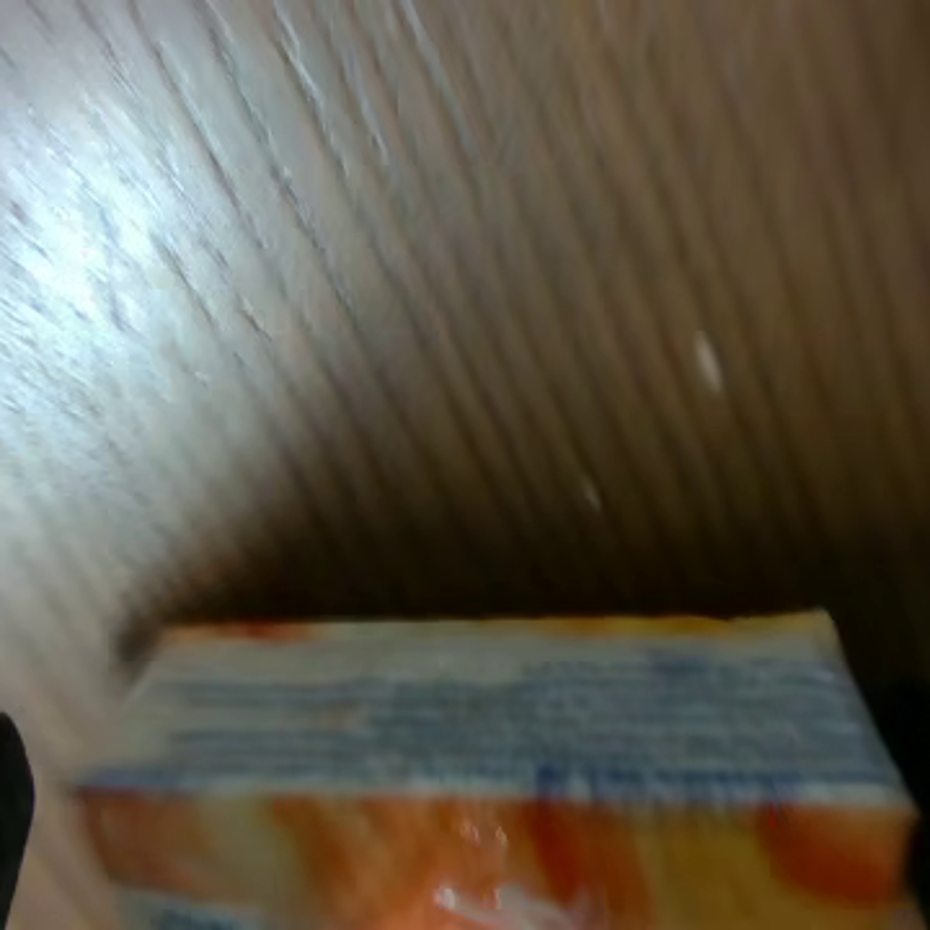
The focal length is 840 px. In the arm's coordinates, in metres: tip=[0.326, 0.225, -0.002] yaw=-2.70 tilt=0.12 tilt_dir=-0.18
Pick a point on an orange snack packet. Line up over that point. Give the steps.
Orange snack packet: pixel (458, 773)
Going straight down, the gripper lands at: (429, 768)
Offset right in the picture: about 0.005 m
Offset up in the picture: about 0.014 m
Picture right, in the arm's axes = (cos(yaw), sin(yaw)) = (cos(-2.70), sin(-2.70)) = (-0.904, -0.427)
Picture up, in the arm's axes = (-sin(yaw), cos(yaw)) = (0.427, -0.904)
Move = offset right * picture right + offset up * picture up = 0.005 * (-0.904, -0.427) + 0.014 * (0.427, -0.904) = (0.001, -0.015) m
Target = tip + move = (0.326, 0.225) + (0.001, -0.015) = (0.327, 0.210) m
Length of the move = sqrt(0.001^2 + (-0.015)^2) = 0.015 m
Lined up already (within 0.02 m)? 0.015 < 0.02, so yes
